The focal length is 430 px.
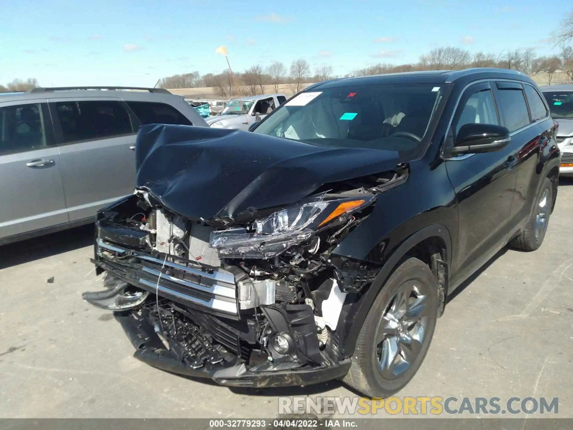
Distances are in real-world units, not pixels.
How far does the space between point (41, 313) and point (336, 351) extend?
299cm

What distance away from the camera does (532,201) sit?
176 inches

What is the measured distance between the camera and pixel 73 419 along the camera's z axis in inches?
103

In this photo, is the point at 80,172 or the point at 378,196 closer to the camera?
the point at 378,196

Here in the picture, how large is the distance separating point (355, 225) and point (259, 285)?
1.90 feet

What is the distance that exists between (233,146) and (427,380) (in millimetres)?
2032

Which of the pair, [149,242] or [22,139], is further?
[22,139]

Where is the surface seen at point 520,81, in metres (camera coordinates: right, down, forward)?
(2.41, -1.37, 4.43)

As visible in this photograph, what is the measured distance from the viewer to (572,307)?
383cm

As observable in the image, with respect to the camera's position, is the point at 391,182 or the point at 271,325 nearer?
the point at 271,325

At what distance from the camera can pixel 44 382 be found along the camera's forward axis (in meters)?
2.97

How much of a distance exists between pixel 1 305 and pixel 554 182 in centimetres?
614

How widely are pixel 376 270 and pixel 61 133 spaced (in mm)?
4463

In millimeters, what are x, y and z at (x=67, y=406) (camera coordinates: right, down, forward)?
(-1385, 1215, 2734)

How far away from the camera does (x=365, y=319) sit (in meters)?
2.30

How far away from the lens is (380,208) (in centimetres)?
234

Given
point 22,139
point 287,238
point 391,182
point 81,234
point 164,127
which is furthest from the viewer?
point 81,234

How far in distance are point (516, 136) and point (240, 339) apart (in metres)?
3.17

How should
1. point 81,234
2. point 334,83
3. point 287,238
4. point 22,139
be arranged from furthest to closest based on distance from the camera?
point 81,234, point 22,139, point 334,83, point 287,238

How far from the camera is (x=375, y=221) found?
7.49 feet

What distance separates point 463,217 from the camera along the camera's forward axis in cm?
303

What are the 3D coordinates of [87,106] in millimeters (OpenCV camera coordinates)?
(-2487, -1358, 5402)

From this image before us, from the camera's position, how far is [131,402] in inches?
108
